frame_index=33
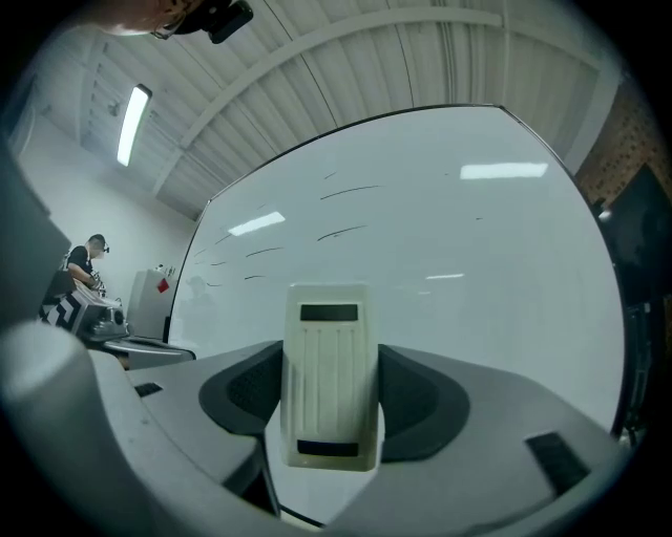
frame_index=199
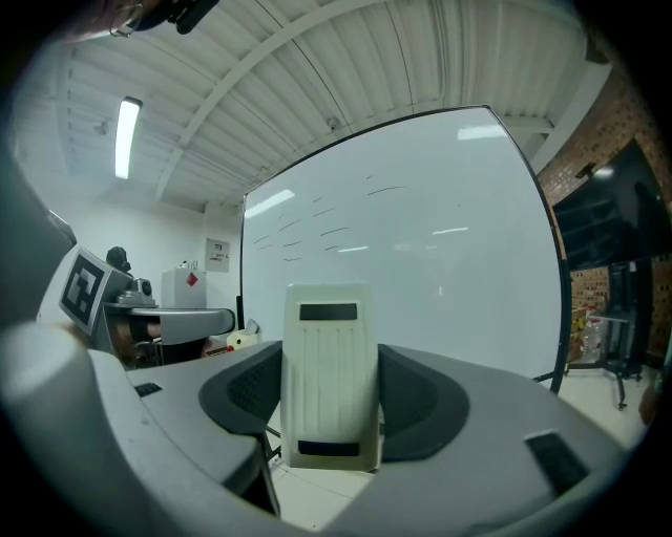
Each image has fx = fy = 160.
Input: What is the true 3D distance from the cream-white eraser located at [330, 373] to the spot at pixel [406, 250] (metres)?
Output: roughly 0.385 m
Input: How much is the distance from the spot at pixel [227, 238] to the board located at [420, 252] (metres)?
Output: roughly 3.165 m
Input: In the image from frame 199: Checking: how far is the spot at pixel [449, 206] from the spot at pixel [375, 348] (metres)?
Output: roughly 0.439 m
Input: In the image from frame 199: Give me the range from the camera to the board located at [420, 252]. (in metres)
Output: roughly 0.378 m
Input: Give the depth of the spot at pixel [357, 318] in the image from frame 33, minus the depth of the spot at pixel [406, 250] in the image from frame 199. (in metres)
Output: -0.311 m
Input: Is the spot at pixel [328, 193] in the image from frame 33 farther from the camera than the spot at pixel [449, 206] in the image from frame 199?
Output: no
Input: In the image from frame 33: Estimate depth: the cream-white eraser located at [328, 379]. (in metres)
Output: roughly 0.072 m
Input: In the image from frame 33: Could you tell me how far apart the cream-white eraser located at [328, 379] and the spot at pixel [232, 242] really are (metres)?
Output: roughly 0.414 m
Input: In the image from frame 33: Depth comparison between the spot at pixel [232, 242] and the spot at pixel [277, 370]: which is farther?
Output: the spot at pixel [232, 242]
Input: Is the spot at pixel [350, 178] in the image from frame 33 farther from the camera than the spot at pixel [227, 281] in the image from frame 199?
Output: no
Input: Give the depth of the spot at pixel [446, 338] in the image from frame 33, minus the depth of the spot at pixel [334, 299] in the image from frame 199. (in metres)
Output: 0.052 m
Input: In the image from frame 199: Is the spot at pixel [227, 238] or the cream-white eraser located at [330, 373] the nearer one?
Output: the cream-white eraser located at [330, 373]
